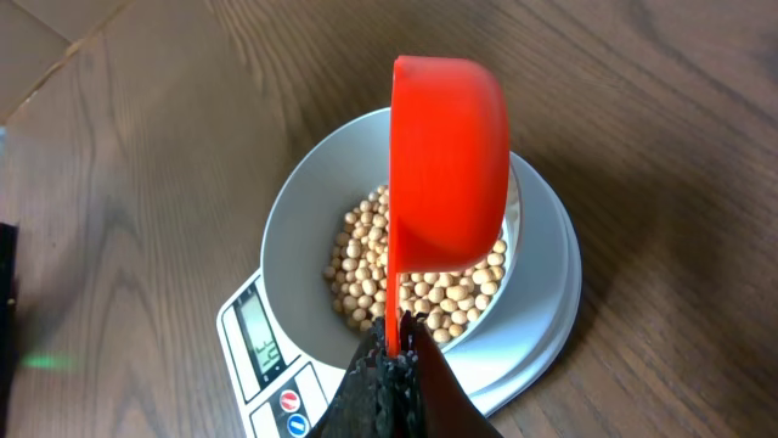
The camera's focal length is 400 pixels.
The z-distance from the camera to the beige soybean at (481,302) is 16.9 centimeters.
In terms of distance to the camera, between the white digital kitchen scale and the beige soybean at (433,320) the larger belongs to the white digital kitchen scale.
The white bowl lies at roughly 20.4 centimeters from the camera.
